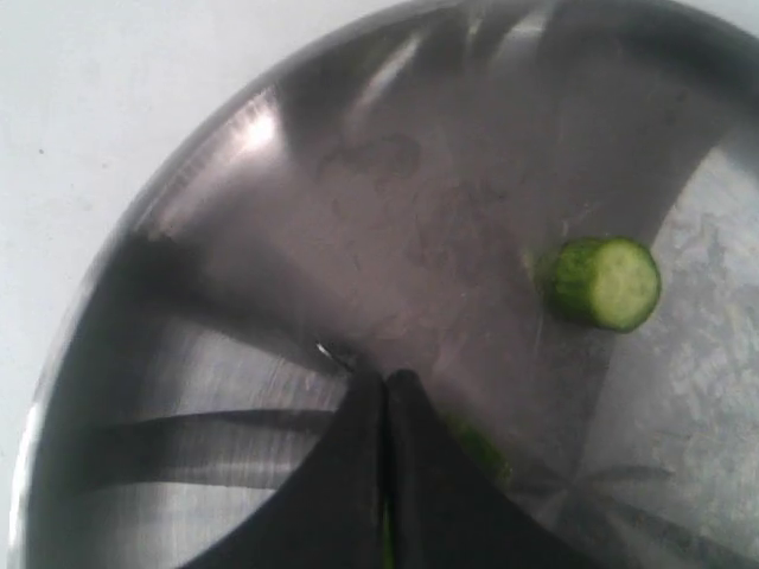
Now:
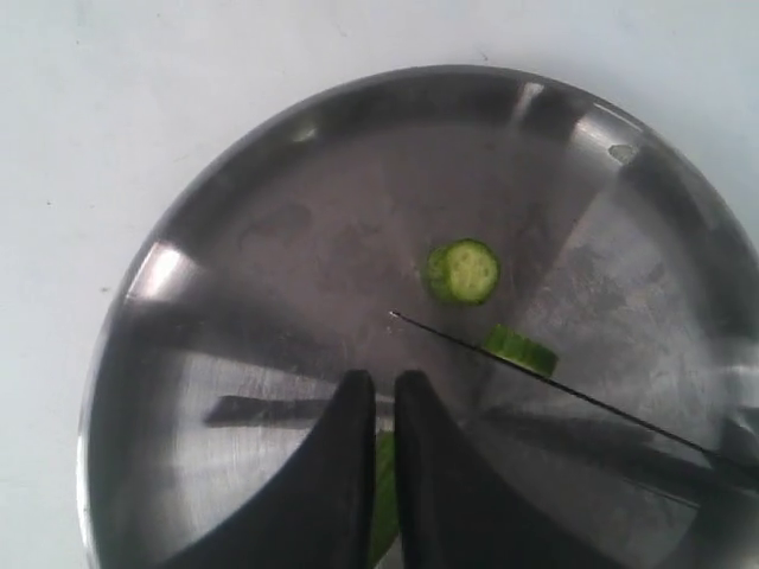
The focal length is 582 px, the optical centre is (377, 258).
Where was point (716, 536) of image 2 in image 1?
out of view
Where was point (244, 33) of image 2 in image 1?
out of view
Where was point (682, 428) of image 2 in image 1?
out of view
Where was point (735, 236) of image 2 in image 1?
out of view
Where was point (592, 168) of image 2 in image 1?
out of view
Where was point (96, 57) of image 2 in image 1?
out of view
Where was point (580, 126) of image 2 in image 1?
out of view
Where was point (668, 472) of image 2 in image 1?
out of view
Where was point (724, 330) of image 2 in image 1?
out of view
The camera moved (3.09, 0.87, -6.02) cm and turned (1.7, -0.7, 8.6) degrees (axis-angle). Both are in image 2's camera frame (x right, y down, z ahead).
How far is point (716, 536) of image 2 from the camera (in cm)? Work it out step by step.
Same point in image 1: out of view, so can't triangulate
Depth by eye ≈ 23.5 cm
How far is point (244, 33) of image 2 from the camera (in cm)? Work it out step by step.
Same point in image 1: out of view, so can't triangulate
Depth by eye ≈ 22.5 cm
